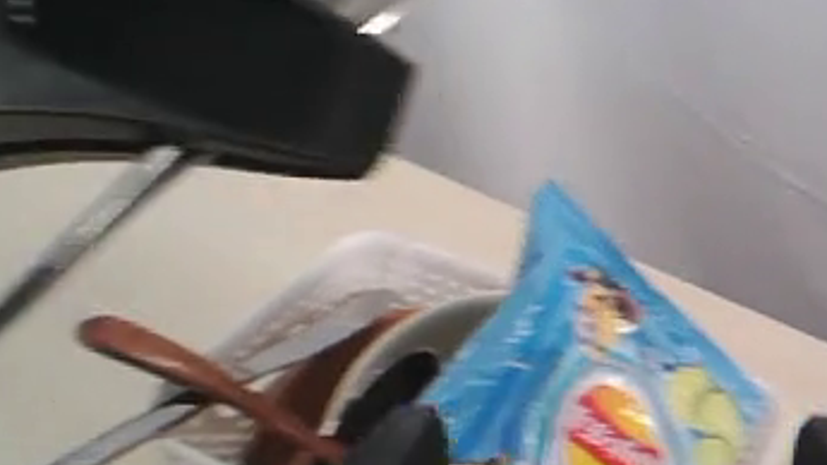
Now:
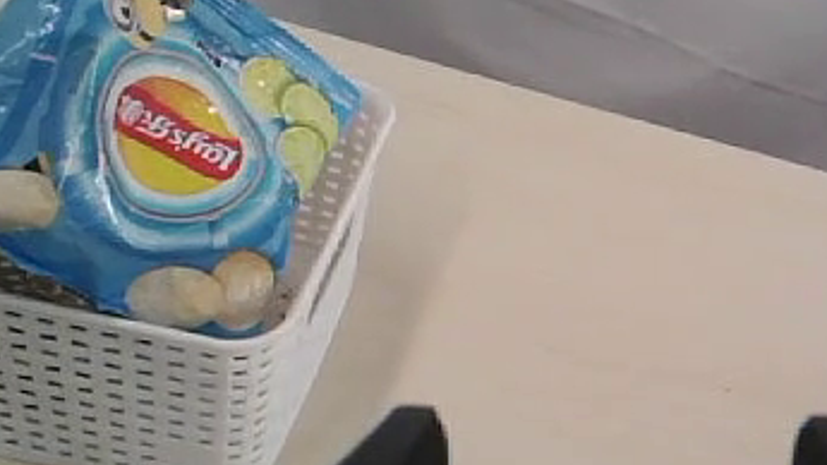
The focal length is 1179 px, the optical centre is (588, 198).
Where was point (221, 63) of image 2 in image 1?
[655, 373]
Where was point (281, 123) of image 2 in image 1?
[697, 433]
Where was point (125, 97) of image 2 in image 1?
[576, 405]
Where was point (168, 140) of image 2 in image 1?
[604, 447]
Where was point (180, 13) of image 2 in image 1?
[632, 326]
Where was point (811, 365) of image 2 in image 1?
out of view
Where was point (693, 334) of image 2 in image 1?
out of view
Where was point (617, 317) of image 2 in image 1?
out of view
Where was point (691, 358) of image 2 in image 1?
out of view
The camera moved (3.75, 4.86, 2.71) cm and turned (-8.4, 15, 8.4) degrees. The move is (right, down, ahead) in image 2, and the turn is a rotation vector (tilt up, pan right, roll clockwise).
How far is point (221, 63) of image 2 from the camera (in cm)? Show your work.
Match in image 1: (655, 373)
Lens distortion: small
Corrected for the turn = (655, 373) rotated by (8.4, -15, -8.4) degrees = (357, 211)
Shift in y = 211 - 63 = 148 px
Pixels from centre = 211 - 198 = 13 px
Depth = (focal length * move down - pixels from centre * move ahead) / shift = (1179 * 4.86 - 13 * 2.71) / 148 = (5729.94 - 35.23) / 148 = 5694.71 / 148 = 38.5 cm
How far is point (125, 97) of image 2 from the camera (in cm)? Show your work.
Match in image 1: (576, 405)
Lens distortion: small
Corrected for the turn = (576, 405) rotated by (8.4, -15, -8.4) degrees = (281, 256)
Shift in y = 256 - 97 = 159 px
Pixels from centre = 256 - 198 = 58 px
Depth = (focal length * move down - pixels from centre * move ahead) / shift = (1179 * 4.86 - 58 * 2.71) / 159 = (5729.94 - 157.18) / 159 = 5572.76 / 159 = 35.0 cm
